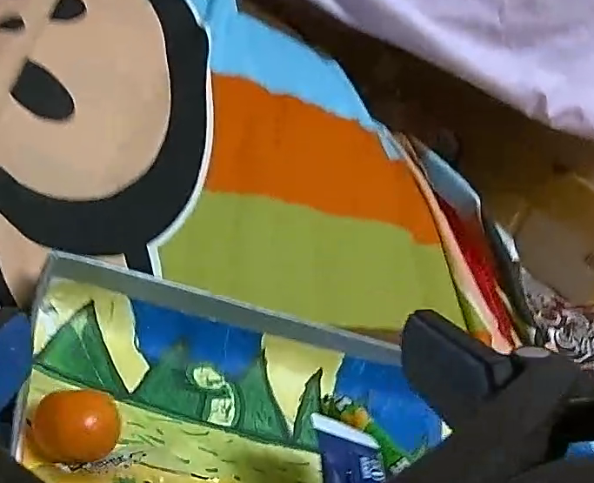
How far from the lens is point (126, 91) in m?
0.36

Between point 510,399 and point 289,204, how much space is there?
1.082 ft

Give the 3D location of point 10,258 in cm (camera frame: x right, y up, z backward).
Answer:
(-12.9, -1.0, -27.1)

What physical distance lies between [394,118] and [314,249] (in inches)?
13.83

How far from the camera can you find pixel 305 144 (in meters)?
0.45

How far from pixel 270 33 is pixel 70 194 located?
0.806 ft

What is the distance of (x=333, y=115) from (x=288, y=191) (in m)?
0.10

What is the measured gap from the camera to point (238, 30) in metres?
0.45

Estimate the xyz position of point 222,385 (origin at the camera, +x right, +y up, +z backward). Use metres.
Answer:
(-0.037, -0.074, -0.322)

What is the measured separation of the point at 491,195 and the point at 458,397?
71.3 cm

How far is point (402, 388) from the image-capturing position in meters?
0.39

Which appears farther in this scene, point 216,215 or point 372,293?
point 372,293

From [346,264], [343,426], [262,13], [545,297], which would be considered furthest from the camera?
[545,297]

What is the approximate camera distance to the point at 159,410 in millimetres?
288

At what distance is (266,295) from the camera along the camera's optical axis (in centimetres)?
37.2

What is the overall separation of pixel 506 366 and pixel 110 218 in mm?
259

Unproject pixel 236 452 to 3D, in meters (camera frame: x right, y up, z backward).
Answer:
(-0.027, -0.100, -0.293)

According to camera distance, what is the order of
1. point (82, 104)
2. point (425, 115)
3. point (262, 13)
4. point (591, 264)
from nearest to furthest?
point (82, 104)
point (262, 13)
point (591, 264)
point (425, 115)

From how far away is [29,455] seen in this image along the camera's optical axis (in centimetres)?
22.5

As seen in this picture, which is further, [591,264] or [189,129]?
[591,264]

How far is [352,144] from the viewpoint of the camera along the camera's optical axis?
0.49 meters

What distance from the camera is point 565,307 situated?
0.59 meters

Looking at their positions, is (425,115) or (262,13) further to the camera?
(425,115)
